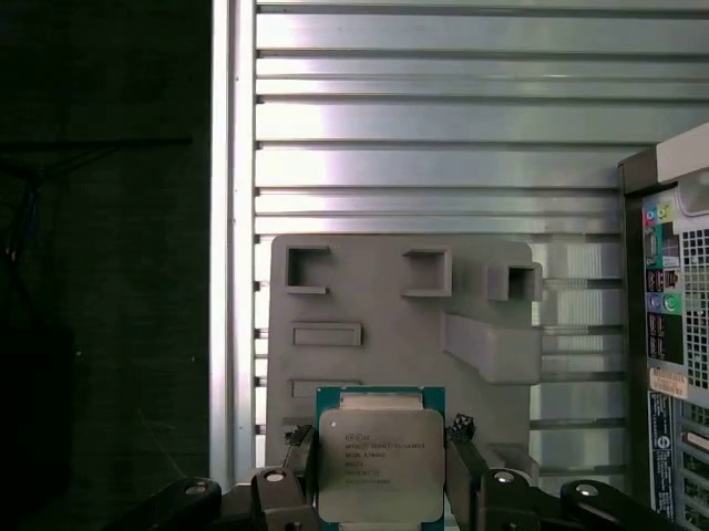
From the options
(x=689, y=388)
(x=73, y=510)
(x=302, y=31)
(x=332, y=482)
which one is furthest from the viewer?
(x=73, y=510)

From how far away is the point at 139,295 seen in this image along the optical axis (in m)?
1.196

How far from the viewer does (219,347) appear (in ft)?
1.202

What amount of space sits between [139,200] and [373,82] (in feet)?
3.379

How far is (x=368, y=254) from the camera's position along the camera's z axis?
14.41 inches

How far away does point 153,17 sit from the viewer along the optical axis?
1.224 m

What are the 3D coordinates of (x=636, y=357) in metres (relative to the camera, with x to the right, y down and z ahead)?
(0.233, 0.071, 0.357)

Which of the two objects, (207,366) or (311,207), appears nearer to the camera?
(311,207)

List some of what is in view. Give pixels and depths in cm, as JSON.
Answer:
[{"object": "cpu", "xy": [374, 462], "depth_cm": 14.8}, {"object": "grey plastic fixture block", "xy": [377, 321], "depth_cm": 36.4}]

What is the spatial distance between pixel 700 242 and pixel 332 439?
30.3 cm

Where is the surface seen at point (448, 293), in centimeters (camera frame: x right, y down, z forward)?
(7.0, 1.6, 32.6)

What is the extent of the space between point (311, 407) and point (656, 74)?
41.3cm

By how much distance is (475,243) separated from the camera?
370 mm

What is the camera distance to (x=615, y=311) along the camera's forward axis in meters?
0.375

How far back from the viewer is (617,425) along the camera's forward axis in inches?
14.67

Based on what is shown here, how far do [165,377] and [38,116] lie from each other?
0.815 meters

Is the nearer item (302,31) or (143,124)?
(302,31)

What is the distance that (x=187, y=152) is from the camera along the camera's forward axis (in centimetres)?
121.3
